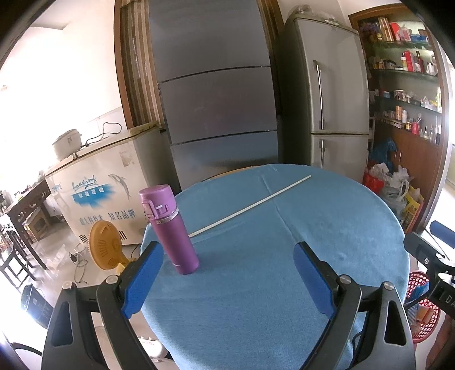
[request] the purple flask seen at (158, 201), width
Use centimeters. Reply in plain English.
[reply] To grasp the purple flask seen at (158, 201), the gripper must open about 5.9 centimeters.
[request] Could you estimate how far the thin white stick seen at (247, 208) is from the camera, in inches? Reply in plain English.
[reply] The estimated depth of the thin white stick seen at (247, 208) from the camera is 22.7 inches.
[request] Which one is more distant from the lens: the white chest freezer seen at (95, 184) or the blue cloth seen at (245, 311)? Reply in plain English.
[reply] Of the white chest freezer seen at (95, 184) and the blue cloth seen at (245, 311), the more distant from the viewpoint is the white chest freezer.
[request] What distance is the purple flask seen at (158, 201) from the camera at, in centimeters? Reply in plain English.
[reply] The purple flask seen at (158, 201) is at a depth of 27.8 centimeters.
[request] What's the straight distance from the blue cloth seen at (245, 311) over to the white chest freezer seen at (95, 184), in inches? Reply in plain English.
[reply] The blue cloth seen at (245, 311) and the white chest freezer seen at (95, 184) are 47.1 inches apart.
